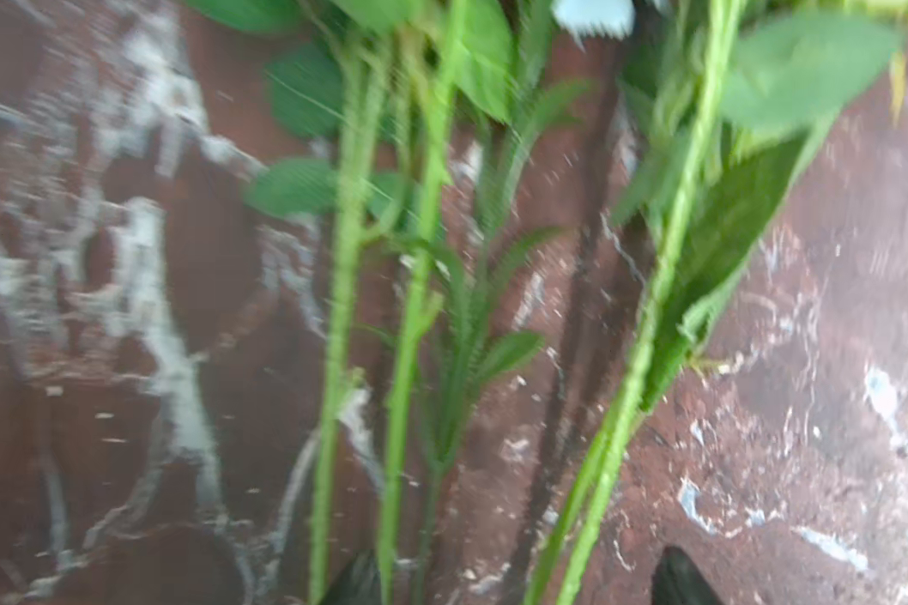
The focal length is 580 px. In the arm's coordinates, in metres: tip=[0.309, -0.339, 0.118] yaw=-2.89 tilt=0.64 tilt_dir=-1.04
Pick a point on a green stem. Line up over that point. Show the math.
Green stem: pixel (366, 69)
Where the gripper would land: (575, 454)
Error right in the picture ~ -0.066 m
Error up in the picture ~ 0.119 m
Picture right, in the arm's axes = (cos(yaw), sin(yaw)) = (cos(-2.89), sin(-2.89)) = (-0.969, -0.249)
Picture up, in the arm's axes = (-sin(yaw), cos(yaw)) = (0.249, -0.969)
Move = error right * picture right + error up * picture up = -0.066 * (-0.969, -0.249) + 0.119 * (0.249, -0.969) = (0.094, -0.099) m
Target = tip + move = (0.309, -0.339) + (0.094, -0.099) = (0.403, -0.438) m
Distance to move = sqrt(0.094**2 + (-0.099)**2) = 0.137 m
Already lined up (within 0.02 m)? 0.137 >= 0.02, so no
